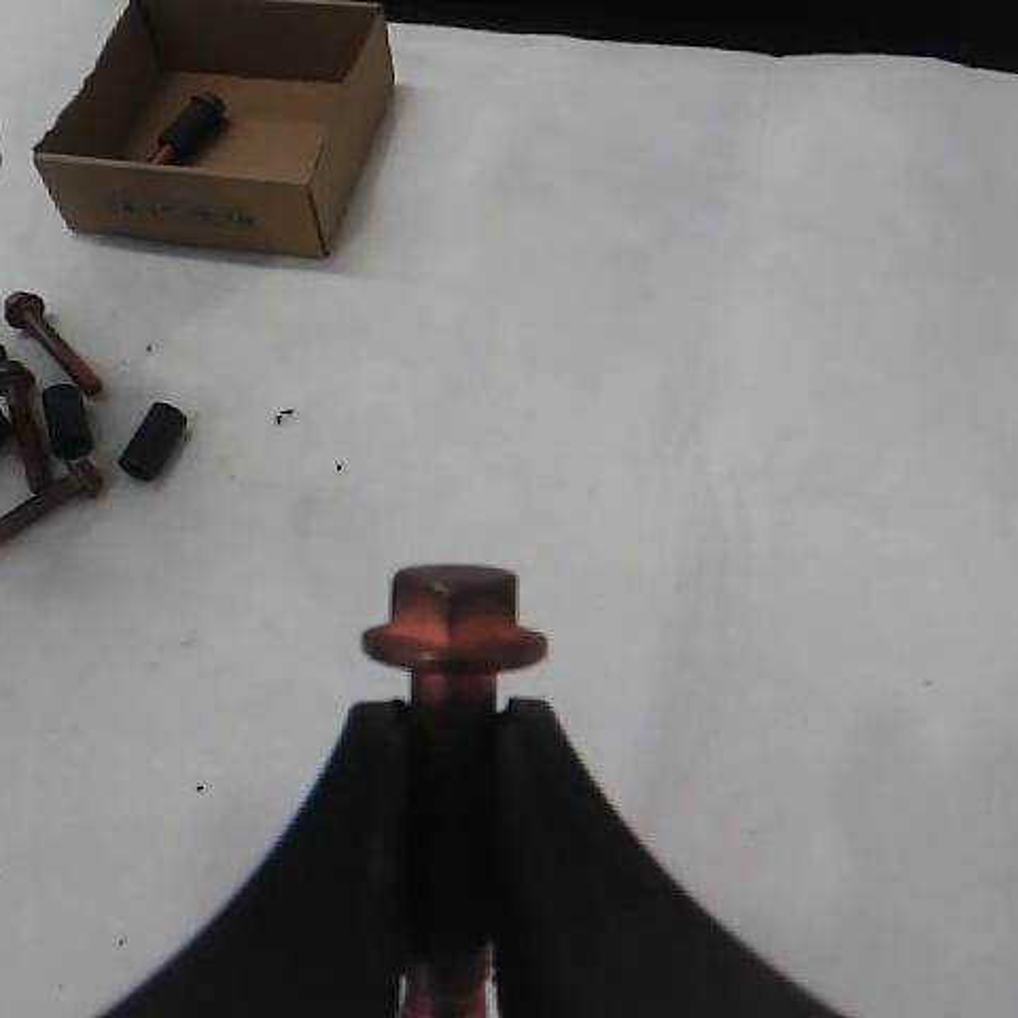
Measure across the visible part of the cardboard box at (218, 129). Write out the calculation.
True size ~ 17.3 cm
Opposite edges: (51, 129), (380, 129)
Size in the image = 380 - 51 = 329 px
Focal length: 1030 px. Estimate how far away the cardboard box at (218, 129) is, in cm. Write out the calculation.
Depth = focal length * true size / size in the image = 1030 * 17.3 / 329 = 54.2 cm
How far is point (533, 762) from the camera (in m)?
0.093
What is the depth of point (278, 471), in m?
0.469
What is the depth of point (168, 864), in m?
0.379
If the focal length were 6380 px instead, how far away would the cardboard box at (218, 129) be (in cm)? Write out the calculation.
Depth = focal length * true size / size in the image = 6380 * 17.3 / 329 = 335.5 cm
